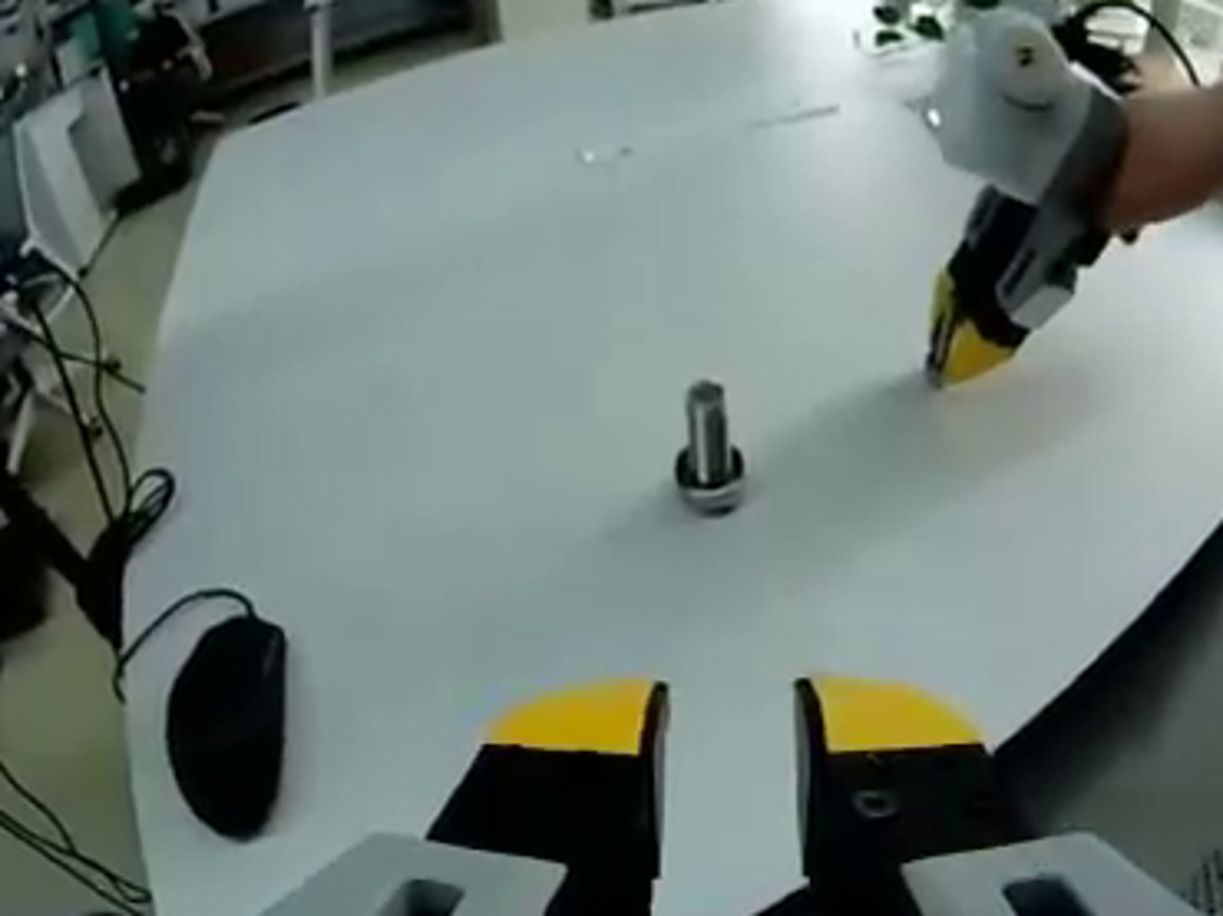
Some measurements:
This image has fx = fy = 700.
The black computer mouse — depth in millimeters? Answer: 236mm.
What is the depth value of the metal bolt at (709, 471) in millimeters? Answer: 337mm.
